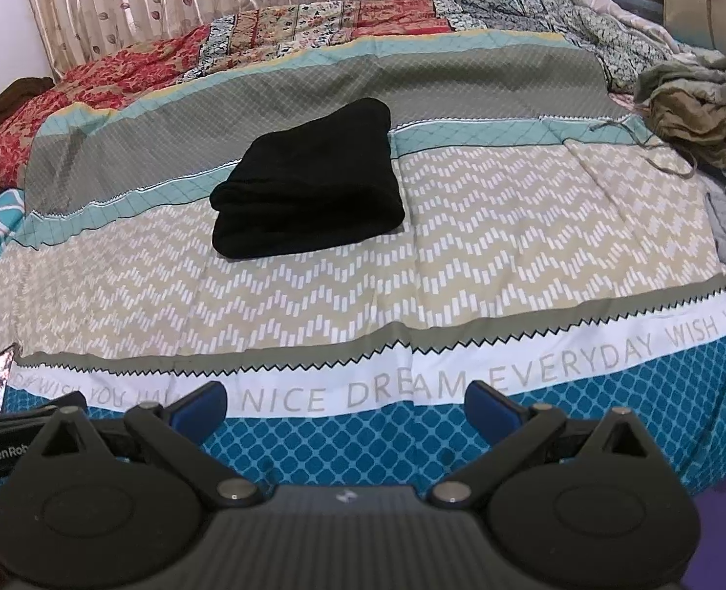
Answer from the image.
What's the depth to the spot at pixel (99, 519)?
Options: 78 mm | 38 mm | 19 mm | 158 mm
38 mm
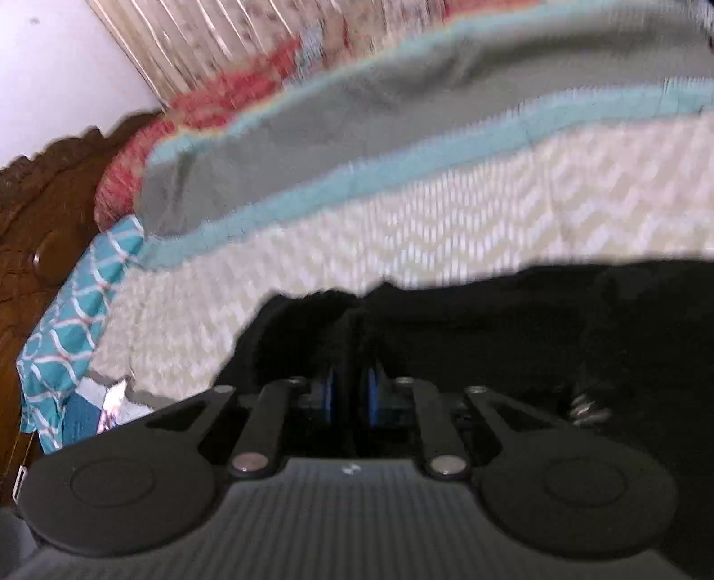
What's the depth to the spot at pixel (439, 207)?
Options: 3026 mm | 332 mm | 1449 mm | 693 mm
332 mm
